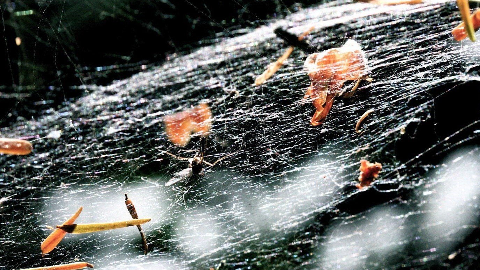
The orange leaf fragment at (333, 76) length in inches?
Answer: 0.5 in
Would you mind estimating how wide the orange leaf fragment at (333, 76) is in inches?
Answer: 0.3 in
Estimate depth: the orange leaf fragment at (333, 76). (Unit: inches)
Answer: 2.3 in
